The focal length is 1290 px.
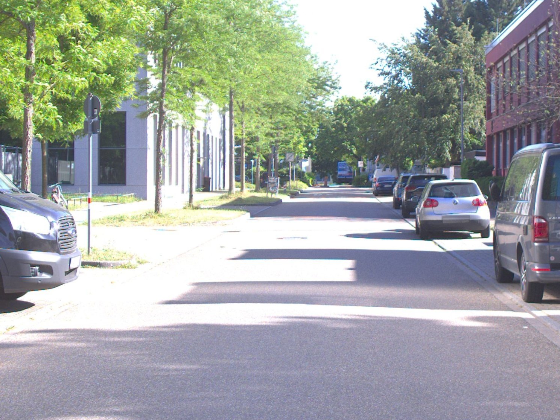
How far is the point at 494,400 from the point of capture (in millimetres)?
9011

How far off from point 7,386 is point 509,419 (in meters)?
3.60

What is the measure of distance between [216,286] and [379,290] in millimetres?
2192

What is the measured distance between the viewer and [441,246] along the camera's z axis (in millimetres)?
27500

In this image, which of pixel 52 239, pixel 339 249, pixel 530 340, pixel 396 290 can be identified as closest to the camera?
pixel 530 340

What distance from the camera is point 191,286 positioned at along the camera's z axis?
685 inches

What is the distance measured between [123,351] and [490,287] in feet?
26.2

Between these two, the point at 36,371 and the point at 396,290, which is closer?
the point at 36,371

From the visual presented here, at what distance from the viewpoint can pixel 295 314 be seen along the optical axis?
14.1 metres

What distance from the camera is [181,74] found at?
3974 centimetres

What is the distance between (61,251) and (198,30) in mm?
25082

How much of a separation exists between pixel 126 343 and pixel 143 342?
16 centimetres

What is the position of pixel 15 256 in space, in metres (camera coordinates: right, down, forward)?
(-2.90, 0.51, 14.14)

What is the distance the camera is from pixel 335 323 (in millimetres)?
13193

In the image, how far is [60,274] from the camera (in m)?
14.4

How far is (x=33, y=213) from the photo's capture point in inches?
567

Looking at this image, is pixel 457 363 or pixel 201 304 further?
pixel 201 304

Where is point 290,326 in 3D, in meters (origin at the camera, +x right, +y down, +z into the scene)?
(0.11, 1.17, 12.94)

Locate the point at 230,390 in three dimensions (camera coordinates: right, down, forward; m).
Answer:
(-0.35, 1.27, 9.09)

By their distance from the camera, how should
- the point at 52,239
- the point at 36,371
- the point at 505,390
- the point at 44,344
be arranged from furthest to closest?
the point at 52,239 > the point at 44,344 > the point at 36,371 > the point at 505,390

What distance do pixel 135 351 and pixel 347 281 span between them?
745 centimetres

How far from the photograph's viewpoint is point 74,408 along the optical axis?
849cm

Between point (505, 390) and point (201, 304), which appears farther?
point (201, 304)
